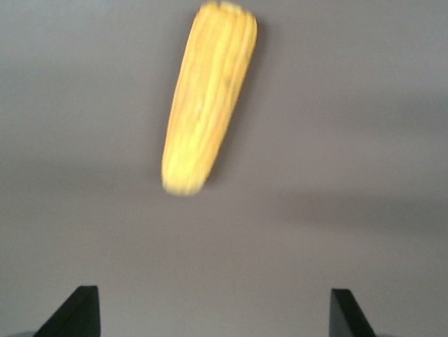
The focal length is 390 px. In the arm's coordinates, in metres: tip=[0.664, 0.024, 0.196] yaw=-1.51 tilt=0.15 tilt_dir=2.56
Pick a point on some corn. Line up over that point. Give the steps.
Corn: pixel (209, 97)
Where the gripper would land: (250, 167)
Offset right in the picture ≈ -0.028 m
Offset up in the picture ≈ 0.068 m
Picture right, in the arm's axes = (cos(yaw), sin(yaw)) = (cos(-1.51), sin(-1.51)) = (0.061, -0.998)
Picture up, in the arm's axes = (-sin(yaw), cos(yaw)) = (0.998, 0.061)
Move = offset right · picture right + offset up · picture up = -0.028 · (0.061, -0.998) + 0.068 · (0.998, 0.061) = (0.066, 0.032) m
Goal = tip + move = (0.664, 0.024) + (0.066, 0.032) = (0.730, 0.056) m
Distance to move = √(0.066² + 0.032²) = 0.073 m
Lined up to begin with (within 0.02 m)? 0.073 ≥ 0.02, so no
